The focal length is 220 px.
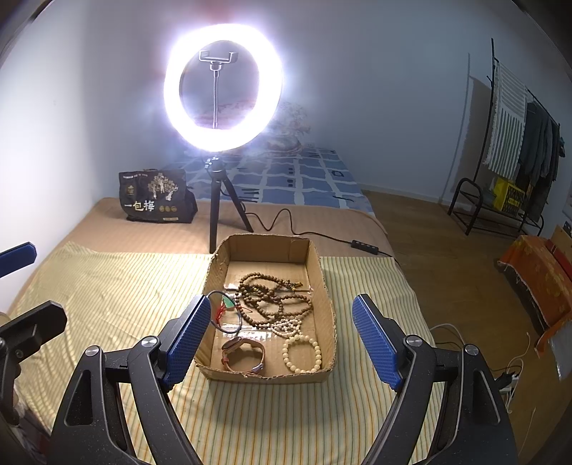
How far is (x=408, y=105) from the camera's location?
1.276m

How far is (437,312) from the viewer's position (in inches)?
27.98

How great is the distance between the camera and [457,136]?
1.301 meters

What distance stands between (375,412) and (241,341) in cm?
21.1

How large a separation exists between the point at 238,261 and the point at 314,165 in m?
0.860

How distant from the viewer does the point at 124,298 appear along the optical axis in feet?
1.078

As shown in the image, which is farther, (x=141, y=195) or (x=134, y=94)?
(x=134, y=94)

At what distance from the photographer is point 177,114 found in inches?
14.42

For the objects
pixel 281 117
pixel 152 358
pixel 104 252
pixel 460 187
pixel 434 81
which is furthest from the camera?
pixel 460 187

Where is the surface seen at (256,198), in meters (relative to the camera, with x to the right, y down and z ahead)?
(-0.082, -0.131, 0.723)

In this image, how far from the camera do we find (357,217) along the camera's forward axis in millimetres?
633

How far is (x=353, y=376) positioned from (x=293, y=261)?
0.249 metres

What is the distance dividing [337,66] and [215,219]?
4.937 feet

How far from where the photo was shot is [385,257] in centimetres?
46.8

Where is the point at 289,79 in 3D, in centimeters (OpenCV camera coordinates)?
(5.4, -114.2, 129.1)

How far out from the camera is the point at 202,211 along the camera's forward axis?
2.006 ft

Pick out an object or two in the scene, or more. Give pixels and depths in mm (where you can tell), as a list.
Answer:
- cream round-bead bracelet (302,355)
- black printed bag (155,196): 517 mm
- brown leather strap bracelet (244,355)
- black tripod (215,202): 450 mm
- shallow brown cardboard box (320,283): 336 mm

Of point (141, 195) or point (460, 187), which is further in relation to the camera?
point (460, 187)
